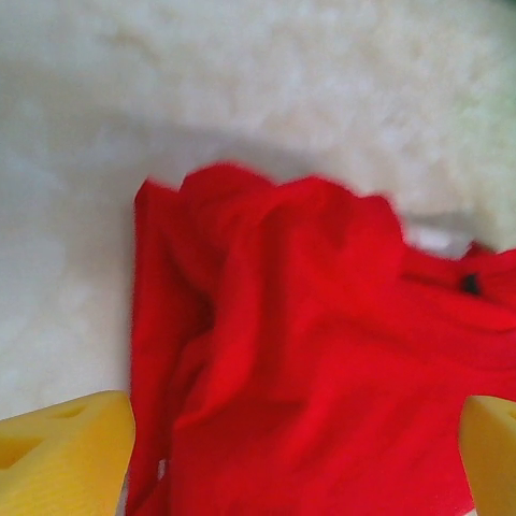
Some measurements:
> Is the red cloth at <313, 352> inside 1.4 inches of the manipulator's finger tips?
no
